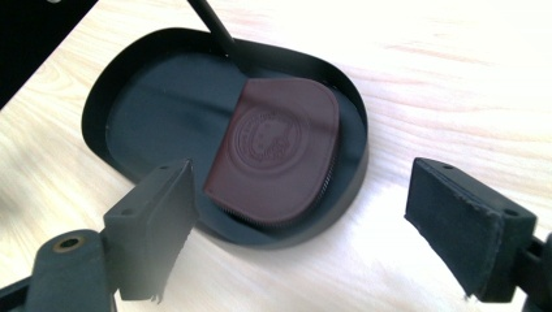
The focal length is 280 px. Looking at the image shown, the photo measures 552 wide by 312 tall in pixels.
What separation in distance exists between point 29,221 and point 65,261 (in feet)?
1.056

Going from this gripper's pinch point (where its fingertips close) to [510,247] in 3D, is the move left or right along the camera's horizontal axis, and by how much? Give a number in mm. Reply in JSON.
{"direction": "right", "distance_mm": 45}

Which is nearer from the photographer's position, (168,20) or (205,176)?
(205,176)

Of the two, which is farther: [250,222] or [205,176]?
[205,176]

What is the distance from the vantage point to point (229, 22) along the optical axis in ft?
1.049

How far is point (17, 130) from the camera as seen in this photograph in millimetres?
377

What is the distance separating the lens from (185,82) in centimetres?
30.0

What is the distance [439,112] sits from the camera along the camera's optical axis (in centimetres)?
19.9

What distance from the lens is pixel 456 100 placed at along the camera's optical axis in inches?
7.81

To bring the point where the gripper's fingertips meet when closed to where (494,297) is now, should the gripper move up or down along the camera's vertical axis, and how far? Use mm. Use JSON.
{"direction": "down", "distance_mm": 28}

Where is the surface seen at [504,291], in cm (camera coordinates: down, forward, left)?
(3.3, 6.8, -5.5)

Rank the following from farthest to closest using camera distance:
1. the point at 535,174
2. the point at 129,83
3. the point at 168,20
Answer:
1. the point at 168,20
2. the point at 129,83
3. the point at 535,174

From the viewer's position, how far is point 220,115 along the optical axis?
0.263 metres

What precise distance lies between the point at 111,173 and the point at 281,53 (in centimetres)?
20.3

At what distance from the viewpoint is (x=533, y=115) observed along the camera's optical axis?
17.9 cm

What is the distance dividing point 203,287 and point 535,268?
0.624 ft

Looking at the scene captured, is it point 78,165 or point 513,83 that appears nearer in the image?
point 513,83

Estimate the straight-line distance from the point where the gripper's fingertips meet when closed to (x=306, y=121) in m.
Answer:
0.090

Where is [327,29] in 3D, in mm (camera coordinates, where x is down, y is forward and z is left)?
(-120, 267, -49)

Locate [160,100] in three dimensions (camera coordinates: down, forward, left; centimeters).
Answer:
(-5.9, 30.1, 12.3)

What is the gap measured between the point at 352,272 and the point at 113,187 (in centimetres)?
23.0

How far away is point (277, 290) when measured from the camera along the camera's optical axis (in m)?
0.185

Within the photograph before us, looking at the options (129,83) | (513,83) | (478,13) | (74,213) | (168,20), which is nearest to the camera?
(513,83)

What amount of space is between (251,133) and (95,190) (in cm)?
18.4

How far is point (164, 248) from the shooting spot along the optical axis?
0.076 metres

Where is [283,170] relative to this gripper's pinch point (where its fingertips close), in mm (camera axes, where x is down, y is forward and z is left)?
(4, 77, 4)

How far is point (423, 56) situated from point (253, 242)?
0.193m
